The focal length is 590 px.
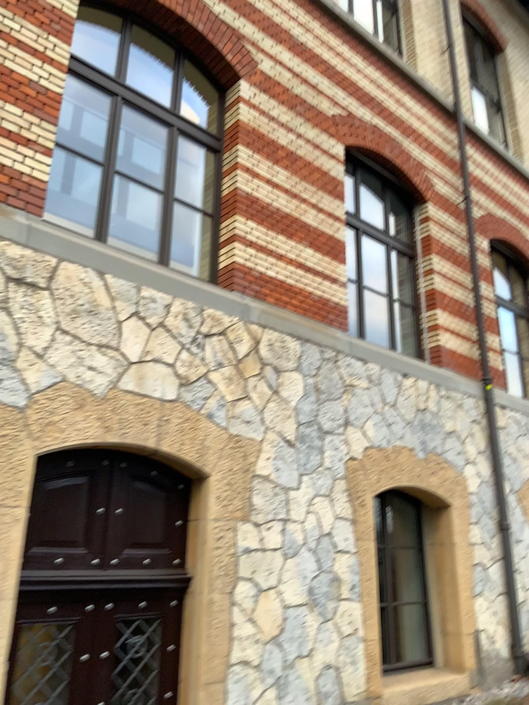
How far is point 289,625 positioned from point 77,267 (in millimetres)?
3143

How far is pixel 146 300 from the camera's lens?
4.40 m

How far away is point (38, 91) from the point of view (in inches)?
171

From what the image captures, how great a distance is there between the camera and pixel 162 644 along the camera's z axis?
412 cm

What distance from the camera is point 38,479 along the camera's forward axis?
149 inches

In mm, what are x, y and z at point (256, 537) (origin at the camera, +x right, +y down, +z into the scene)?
(-56, 1490, 4547)

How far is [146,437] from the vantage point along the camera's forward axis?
4.12m

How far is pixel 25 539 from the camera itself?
3604 mm

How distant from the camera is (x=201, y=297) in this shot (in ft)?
15.8

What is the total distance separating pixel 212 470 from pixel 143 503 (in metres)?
0.56

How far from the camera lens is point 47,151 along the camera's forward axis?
430cm

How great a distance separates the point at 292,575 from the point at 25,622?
2038 mm

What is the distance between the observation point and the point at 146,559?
13.8ft

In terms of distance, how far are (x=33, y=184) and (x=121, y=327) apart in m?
1.20

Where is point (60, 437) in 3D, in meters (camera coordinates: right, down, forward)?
(-1.28, 0.59, 3.71)

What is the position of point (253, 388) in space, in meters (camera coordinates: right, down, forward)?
(-0.08, 0.36, 4.93)

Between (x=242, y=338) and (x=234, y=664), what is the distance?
2.45 metres
